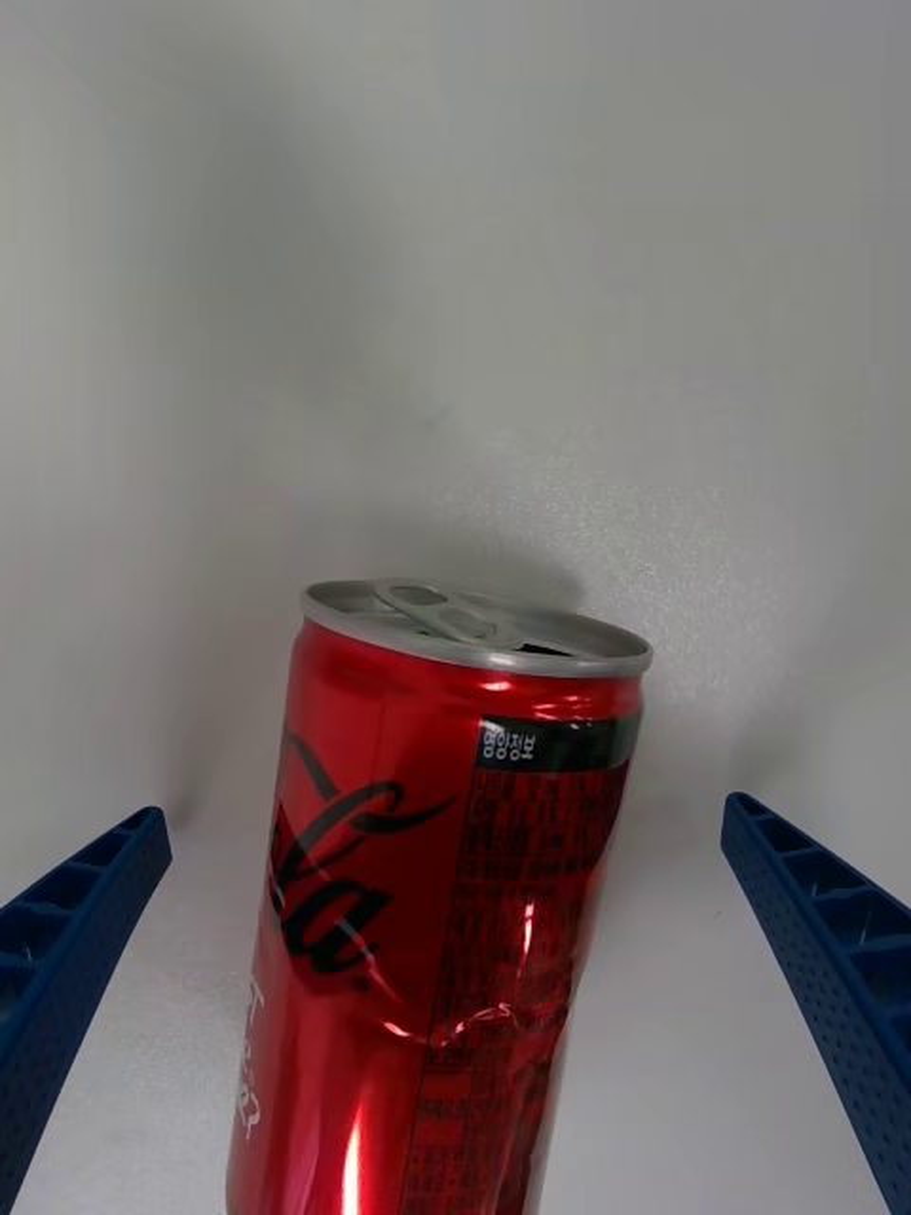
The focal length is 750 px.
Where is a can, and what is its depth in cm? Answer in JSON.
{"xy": [445, 817], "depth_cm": 8.9}
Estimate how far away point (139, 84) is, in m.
0.121
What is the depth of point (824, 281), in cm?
12.8
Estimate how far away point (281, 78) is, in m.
0.121
